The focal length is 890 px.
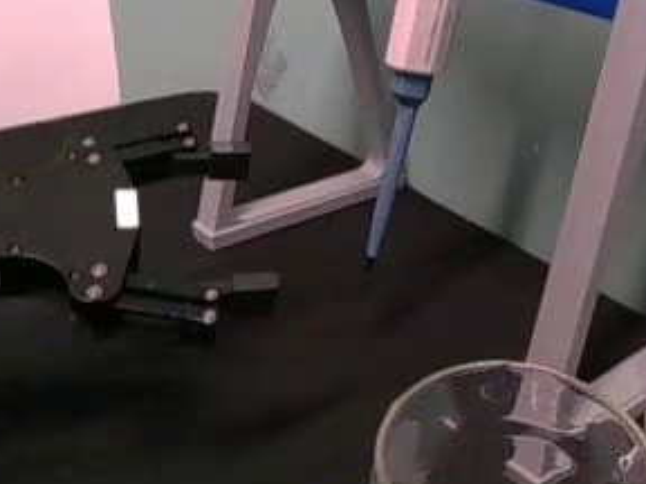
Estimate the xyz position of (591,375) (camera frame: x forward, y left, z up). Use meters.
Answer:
(0.465, -0.144, -0.072)

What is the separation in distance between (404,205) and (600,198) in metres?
0.303

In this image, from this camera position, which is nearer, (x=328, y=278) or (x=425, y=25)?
(x=425, y=25)

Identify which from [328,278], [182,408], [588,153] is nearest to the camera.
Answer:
[588,153]

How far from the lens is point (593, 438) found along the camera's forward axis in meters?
0.155

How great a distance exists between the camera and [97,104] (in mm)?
1129

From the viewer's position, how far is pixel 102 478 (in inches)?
16.36

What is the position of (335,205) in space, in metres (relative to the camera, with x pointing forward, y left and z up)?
(0.640, -0.011, 0.027)

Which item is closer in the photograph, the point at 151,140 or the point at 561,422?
the point at 561,422

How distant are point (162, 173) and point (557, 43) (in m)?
0.252

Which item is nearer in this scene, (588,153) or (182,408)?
(588,153)

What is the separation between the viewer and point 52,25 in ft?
3.469

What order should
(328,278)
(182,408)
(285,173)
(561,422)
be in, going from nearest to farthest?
(561,422) < (182,408) < (328,278) < (285,173)

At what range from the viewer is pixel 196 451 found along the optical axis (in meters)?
0.428

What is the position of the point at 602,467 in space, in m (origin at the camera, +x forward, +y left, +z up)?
(0.154, -0.049, -0.040)

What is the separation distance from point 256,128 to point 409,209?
19.4 centimetres

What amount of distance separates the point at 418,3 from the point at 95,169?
157mm

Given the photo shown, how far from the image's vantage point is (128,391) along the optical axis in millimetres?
468

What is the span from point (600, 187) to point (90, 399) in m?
0.270

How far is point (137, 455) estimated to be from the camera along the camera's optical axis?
427mm

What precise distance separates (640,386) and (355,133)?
35.7 cm

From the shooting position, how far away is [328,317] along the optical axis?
1.713 ft

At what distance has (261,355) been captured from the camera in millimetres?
491
